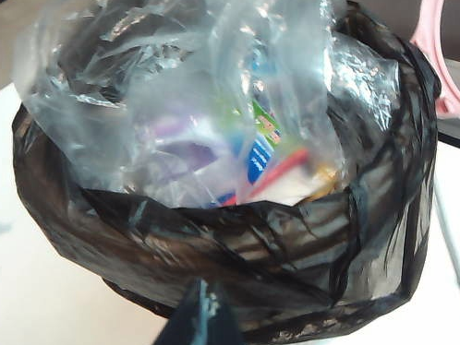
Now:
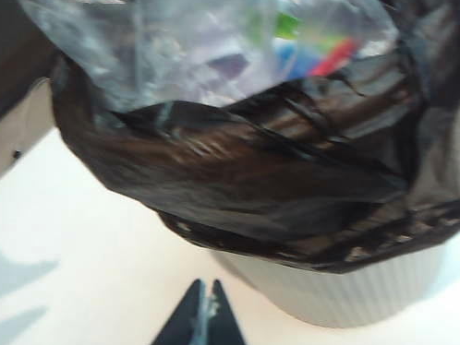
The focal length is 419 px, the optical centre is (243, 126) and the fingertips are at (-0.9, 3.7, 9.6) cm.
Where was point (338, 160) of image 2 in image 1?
[284, 283]
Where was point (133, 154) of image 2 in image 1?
[101, 246]
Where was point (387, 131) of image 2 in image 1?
[327, 265]
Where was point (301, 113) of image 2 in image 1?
[262, 240]
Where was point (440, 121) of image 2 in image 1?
[366, 256]
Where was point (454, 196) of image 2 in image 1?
[364, 296]
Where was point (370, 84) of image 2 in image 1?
[321, 226]
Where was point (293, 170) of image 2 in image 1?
[245, 286]
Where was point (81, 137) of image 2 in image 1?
[48, 211]
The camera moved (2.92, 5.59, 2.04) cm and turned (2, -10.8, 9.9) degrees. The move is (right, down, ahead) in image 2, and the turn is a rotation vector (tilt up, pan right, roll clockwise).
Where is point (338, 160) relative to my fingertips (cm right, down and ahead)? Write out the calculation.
In image 1: (284, 283)
Lens distortion: small
Corrected for the turn = (284, 283) rotated by (-2, 10.8, -9.9) degrees = (397, 290)
Disparity in y = 290 - 160 = 130 px
Pixels from centre = 290 - 126 = 164 px
Depth = (focal length × move down - pixels from centre × move ahead) / disparity = (419 × 5.59 - 164 × 2.04) / 130 = (2342.21 - 334.56) / 130 = 2007.65 / 130 = 15.4 cm
Right of the camera = (x - centre x) × depth / focal length = (338 - 243) × 15.4 / 419 = 3.5 cm
Down from the camera = (y - centre y) × depth / focal length = (160 - 126) × 15.4 / 419 = 1.2 cm
From the fingertips = (right, down, depth) - fingertips = (3.5, 1.2, 15.4) - (-0.9, 3.7, 9.6) = (4.4, -2.5, 5.8) cm
Is that point where the fingertips would close? no
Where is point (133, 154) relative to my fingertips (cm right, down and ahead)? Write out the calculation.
In image 1: (101, 246)
Lens distortion: small
Corrected for the turn = (101, 246) rotated by (-2, 10.8, -9.9) degrees = (206, 272)
Disparity in y = 272 - 154 = 118 px
Pixels from centre = 272 - 126 = 146 px
Depth = (focal length × move down - pixels from centre × move ahead) / disparity = (419 × 5.59 - 146 × 2.04) / 118 = (2342.21 - 297.84) / 118 = 2044.37 / 118 = 17.3 cm
Right of the camera = (x - centre x) × depth / focal length = (133 - 243) × 17.3 / 419 = -4.5 cm
Down from the camera = (y - centre y) × depth / focal length = (154 - 126) × 17.3 / 419 = 1.2 cm
From the fingertips = (right, down, depth) - fingertips = (-4.5, 1.2, 17.3) - (-0.9, 3.7, 9.6) = (-3.6, -2.5, 7.7) cm
Is that point where the fingertips would close? no
